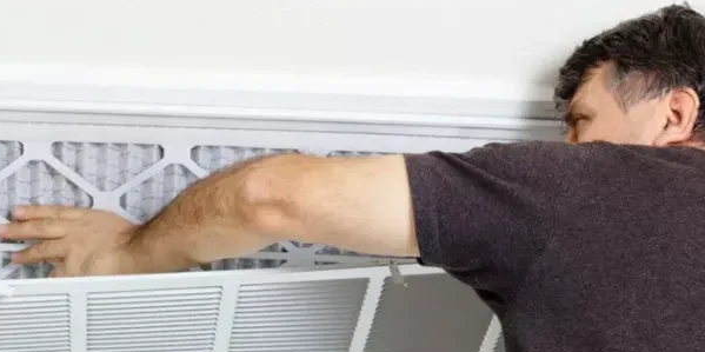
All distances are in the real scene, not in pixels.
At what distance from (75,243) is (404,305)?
359 mm

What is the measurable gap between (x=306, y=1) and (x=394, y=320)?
0.36 meters

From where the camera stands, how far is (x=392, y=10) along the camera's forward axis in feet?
3.41

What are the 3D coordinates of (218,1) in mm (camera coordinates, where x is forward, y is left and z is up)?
(1021, 139, 181)

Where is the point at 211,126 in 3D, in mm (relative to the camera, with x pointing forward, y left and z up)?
(1060, 152, 53)

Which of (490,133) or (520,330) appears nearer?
(520,330)

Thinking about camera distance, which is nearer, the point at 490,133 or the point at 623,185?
the point at 623,185

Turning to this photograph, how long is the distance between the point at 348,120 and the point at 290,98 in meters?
0.07

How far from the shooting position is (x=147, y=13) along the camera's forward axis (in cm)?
102

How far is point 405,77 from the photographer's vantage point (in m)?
1.08

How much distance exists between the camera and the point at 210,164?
42.7 inches

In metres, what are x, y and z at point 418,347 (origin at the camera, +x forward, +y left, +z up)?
(1.09, -0.08, -0.20)

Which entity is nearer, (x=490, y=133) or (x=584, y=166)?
(x=584, y=166)

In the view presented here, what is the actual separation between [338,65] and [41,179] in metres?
0.35

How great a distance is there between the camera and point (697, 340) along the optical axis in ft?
2.52

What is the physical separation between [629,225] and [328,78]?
42 cm

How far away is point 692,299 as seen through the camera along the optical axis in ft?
2.53

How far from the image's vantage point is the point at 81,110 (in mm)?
1035

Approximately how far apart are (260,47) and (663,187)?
1.53ft

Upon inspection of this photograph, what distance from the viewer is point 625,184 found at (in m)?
0.79

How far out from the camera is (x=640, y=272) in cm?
77
